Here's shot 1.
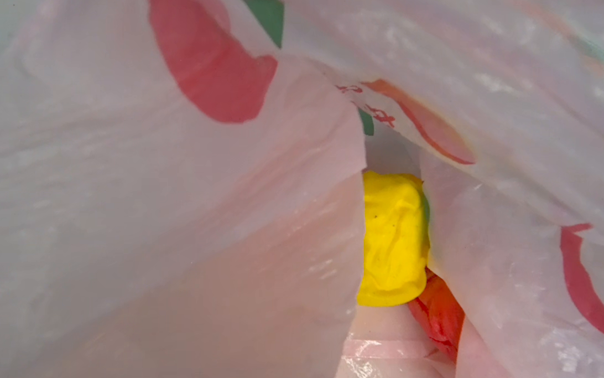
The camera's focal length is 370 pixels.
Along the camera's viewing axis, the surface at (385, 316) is 22.5 cm out.
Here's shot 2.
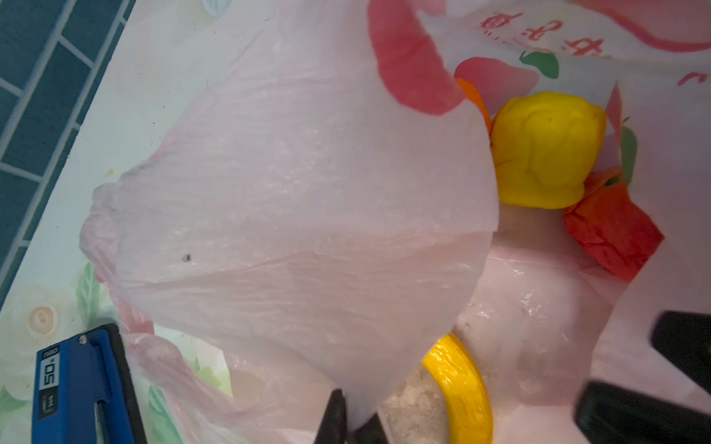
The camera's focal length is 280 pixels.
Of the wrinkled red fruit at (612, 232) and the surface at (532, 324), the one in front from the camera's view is the wrinkled red fruit at (612, 232).
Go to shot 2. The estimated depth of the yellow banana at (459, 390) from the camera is 17.8 cm.
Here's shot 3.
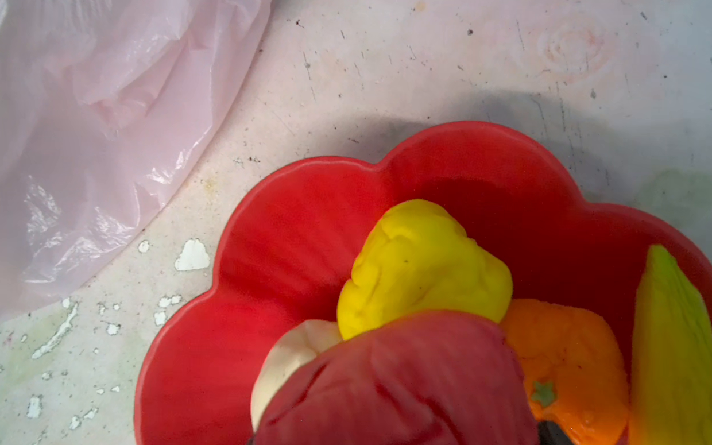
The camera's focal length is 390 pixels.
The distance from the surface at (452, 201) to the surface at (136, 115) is 18.2 cm.
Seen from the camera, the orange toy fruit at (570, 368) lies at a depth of 14.0 cm.
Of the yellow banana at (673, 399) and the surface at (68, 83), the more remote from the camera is the surface at (68, 83).
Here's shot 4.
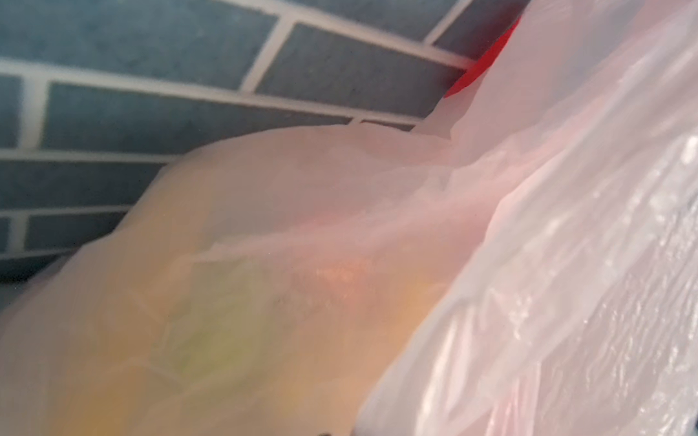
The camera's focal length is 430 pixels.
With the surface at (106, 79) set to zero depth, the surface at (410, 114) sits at 8.7 cm.
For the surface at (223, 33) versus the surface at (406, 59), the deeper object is the surface at (406, 59).
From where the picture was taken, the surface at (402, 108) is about 21.4 cm away.
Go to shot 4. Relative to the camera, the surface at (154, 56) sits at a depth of 13.3 cm.
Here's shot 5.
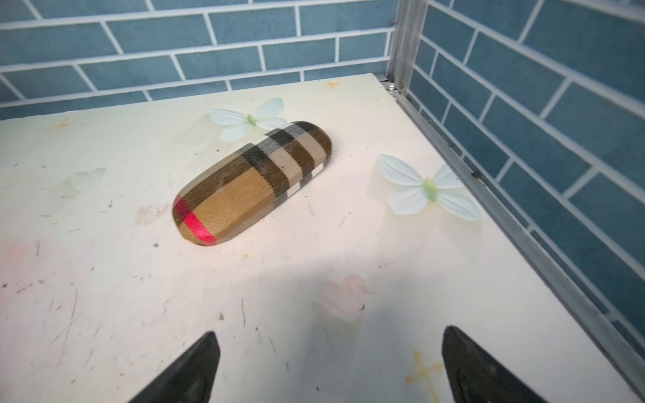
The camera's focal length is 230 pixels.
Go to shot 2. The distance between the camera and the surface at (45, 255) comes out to 22.9 cm.
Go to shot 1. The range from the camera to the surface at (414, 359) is 22.5 cm.
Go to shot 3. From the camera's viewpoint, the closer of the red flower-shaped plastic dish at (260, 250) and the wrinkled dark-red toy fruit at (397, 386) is the wrinkled dark-red toy fruit.
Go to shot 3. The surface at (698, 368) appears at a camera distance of 11.9 cm.
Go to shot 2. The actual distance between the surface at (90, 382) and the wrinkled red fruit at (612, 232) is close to 35.4 cm.
